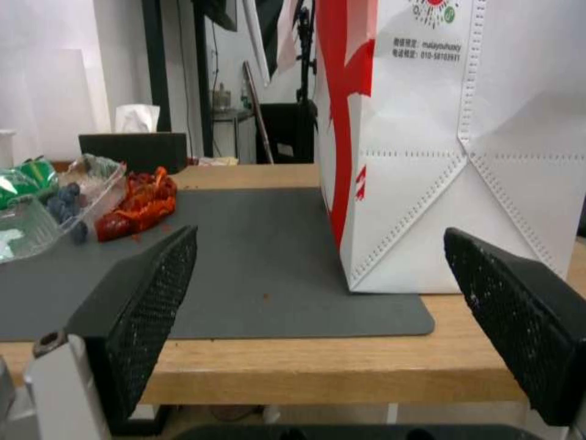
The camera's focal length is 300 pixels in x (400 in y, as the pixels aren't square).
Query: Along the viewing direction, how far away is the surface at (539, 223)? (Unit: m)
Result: I'd estimate 0.247 m.
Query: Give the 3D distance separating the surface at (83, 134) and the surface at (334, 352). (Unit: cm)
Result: I'd say 77.8 cm.
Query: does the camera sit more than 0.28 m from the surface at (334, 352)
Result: no
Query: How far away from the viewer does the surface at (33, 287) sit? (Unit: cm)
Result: Somewhere near 30.2 cm.
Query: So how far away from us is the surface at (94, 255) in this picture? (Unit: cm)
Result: Estimated at 36.3 cm.
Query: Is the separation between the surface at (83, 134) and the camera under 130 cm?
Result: yes
